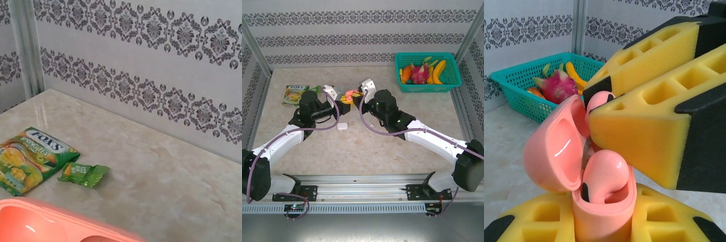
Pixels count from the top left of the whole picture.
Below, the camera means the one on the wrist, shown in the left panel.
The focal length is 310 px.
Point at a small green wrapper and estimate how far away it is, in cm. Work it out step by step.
Pixel: (84, 172)
Opposite edges: (82, 185), (85, 165)
Size in the image = √((85 - 82)² + (185 - 165)²) = 20 px
True size ≈ 3.5 cm
Distance = focal length × true size / size in the image = 310 × 3.5 / 20 = 54.2 cm
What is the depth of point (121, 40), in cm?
59.6
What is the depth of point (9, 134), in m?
0.646
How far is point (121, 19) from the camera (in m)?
0.571
